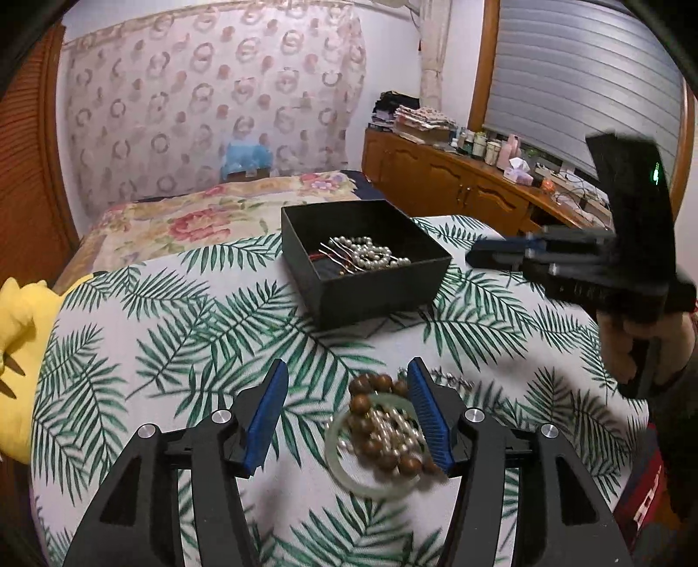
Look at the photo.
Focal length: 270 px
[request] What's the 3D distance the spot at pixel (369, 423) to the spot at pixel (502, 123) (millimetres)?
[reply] 1991 millimetres
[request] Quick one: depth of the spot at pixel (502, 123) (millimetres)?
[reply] 1310 millimetres
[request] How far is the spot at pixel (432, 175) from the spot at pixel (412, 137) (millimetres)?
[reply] 338 millimetres
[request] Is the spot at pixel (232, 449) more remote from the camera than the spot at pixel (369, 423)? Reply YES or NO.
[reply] NO
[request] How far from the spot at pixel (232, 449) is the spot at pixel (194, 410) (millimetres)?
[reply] 122 millimetres
